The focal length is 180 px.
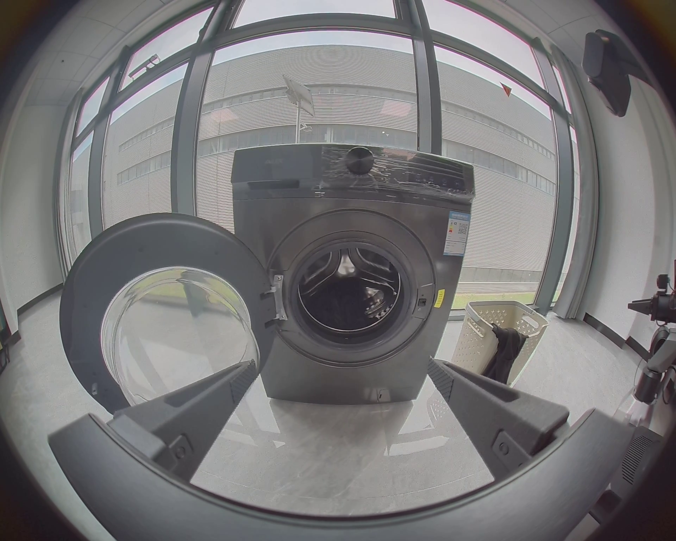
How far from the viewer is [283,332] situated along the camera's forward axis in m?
0.500

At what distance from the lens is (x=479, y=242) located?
3.448 feet

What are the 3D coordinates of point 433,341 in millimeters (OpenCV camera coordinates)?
(294, 218, 501)

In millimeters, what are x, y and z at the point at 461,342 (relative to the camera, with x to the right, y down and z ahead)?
(558, 329, 698)

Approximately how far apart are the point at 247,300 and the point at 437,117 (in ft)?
3.839

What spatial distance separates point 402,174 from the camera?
1.165 feet

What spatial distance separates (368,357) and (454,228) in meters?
0.433

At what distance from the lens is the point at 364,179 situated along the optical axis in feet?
1.173

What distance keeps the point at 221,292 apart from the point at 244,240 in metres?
0.158

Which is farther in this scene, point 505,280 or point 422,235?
point 505,280

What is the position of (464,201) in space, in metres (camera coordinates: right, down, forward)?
(0.307, -0.167, 0.371)

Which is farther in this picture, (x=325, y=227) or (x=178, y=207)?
(x=178, y=207)

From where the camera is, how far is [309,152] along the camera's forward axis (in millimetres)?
349

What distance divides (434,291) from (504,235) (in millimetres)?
1154

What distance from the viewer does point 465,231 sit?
1.309ft

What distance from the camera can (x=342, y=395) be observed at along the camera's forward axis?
1.883 ft

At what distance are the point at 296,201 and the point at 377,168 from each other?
0.618 ft

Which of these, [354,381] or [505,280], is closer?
[354,381]

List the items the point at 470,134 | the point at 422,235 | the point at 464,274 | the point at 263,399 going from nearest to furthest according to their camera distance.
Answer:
the point at 422,235 → the point at 263,399 → the point at 470,134 → the point at 464,274

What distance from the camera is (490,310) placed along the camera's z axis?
71.7cm

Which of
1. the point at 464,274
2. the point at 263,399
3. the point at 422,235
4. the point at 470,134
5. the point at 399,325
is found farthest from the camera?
the point at 464,274

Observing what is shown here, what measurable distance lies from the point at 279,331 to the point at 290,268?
0.197 metres

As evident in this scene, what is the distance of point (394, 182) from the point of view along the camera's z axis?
0.357 m
